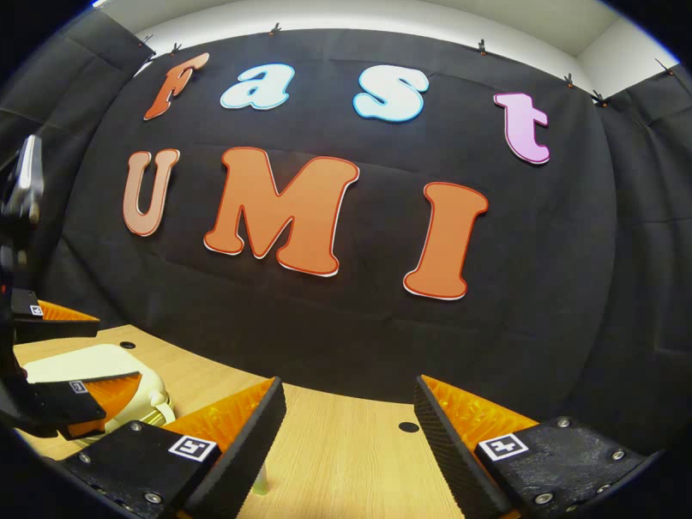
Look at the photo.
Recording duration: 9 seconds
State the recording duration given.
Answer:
9 seconds
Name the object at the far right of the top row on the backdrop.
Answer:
a pink letter t
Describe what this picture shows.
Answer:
A wide-angle view over a wooden table shows black and orange gripper fingers in front of a black cloth backdrop with colourful letters reading "Fast UMI".
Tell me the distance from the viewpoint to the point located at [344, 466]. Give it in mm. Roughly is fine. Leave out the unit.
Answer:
387
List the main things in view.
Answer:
letters, black cloth, wooden table, grippers, pale yellow case
